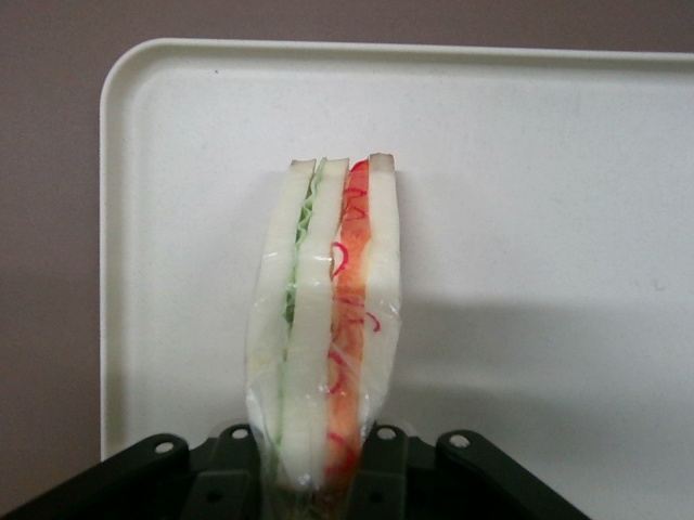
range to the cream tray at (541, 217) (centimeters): 20.9
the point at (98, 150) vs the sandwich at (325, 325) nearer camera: sandwich at (325, 325)
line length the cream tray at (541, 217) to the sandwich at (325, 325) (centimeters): 13.8
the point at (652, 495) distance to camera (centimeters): 21.8
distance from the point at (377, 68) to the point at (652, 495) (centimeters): 26.0
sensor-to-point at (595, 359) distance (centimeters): 21.3
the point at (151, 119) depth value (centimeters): 21.4
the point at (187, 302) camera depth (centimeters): 22.0
